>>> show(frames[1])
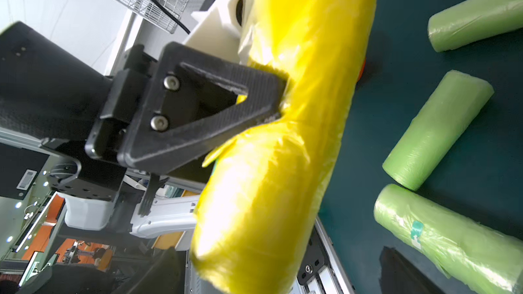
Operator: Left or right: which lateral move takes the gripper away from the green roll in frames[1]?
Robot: Left.
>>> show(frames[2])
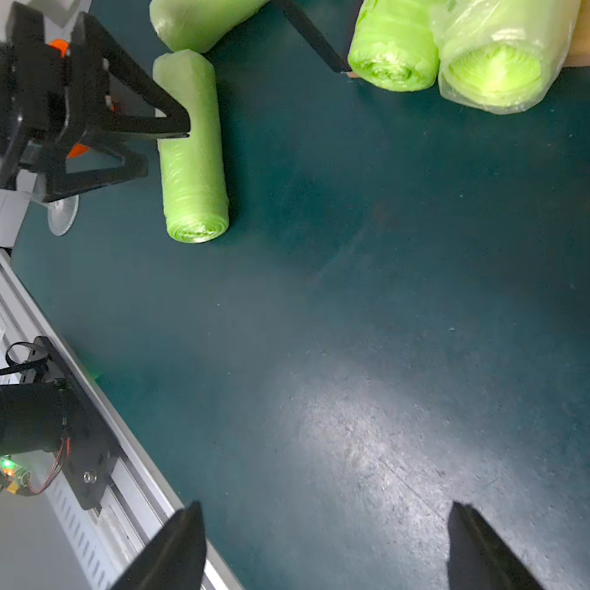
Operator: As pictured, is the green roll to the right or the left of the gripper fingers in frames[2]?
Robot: Left.
